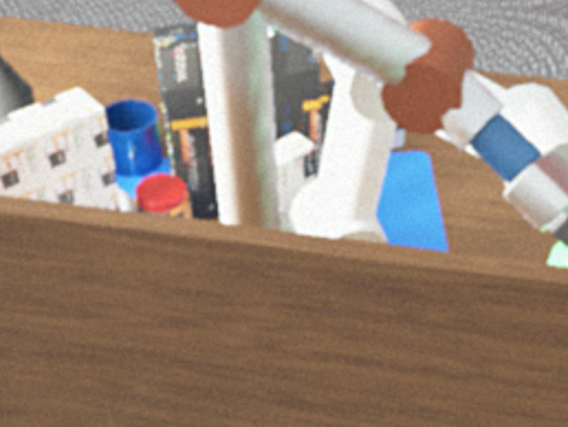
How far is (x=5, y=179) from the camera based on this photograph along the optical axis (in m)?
1.206

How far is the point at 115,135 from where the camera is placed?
1559 mm

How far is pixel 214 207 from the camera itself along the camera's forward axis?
1497mm

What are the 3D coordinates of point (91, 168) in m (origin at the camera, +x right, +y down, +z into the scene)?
(-0.230, -0.054, 1.277)

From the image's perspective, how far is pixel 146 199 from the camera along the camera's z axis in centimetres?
137.7

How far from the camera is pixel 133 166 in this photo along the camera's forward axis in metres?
1.548

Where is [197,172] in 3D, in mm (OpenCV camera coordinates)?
(-119, -56, 1450)

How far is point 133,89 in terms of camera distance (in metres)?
1.793

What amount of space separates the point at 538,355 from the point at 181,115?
2.351 feet

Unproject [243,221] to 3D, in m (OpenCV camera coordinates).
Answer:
(-0.037, 0.007, 0.975)

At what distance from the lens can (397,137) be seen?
1.639m

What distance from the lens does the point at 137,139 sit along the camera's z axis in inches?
61.63

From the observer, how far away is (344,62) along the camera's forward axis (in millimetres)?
894
